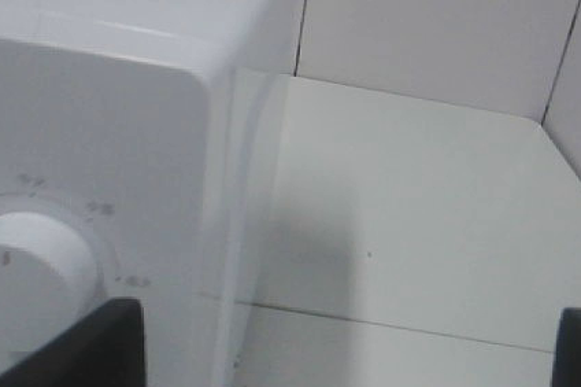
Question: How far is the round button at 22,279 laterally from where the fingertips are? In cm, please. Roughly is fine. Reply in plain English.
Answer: I need to move sideways to line up with the round button at 22,279, and the move is 9 cm left.

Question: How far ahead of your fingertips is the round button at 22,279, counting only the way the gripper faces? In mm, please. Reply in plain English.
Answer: Only counting the approach direction, the round button at 22,279 is forward of the fingertip plane by 67 mm.

